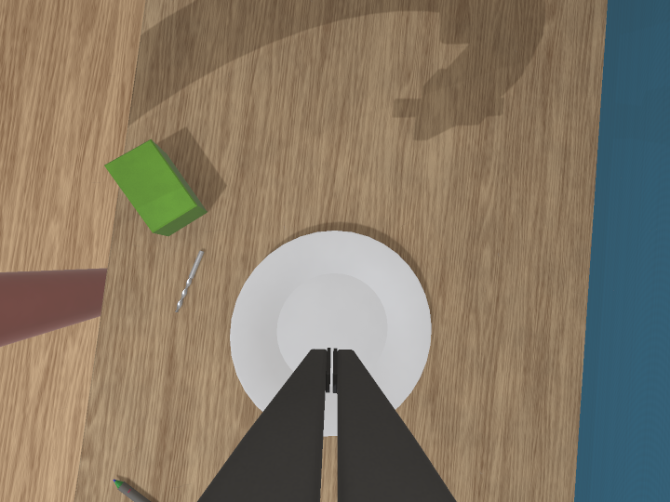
distance from camera to the spot at column 531, row 73? No need to be exact. Spell it out.
forty-three centimetres
How far away from the viewer does the plate seen at column 330, row 311 sit? No need to be exact. Spell it out.
thirty-seven centimetres
how far between the plate seen at column 330, row 311 and the spot at column 531, row 73
No need to be exact. Spell it out.
forty-one centimetres
which of the block seen at column 155, row 189 and the spot at column 249, row 105 does the camera see from farther away
the spot at column 249, row 105
What is the distance between the camera and the spot at column 274, row 179? No need to be exact. Spell it out.
thirty-seven centimetres
Given 54 centimetres, is the spot at column 288, row 171 nearer the camera than that?
yes
How far is the spot at column 493, row 403 from where the picture was taken? No need to be exact. Spell it out.
forty centimetres
Tell me how far into the scene the spot at column 206, row 165 sits, measured from the camera. No need to be exact. Spell it out.
thirty-five centimetres
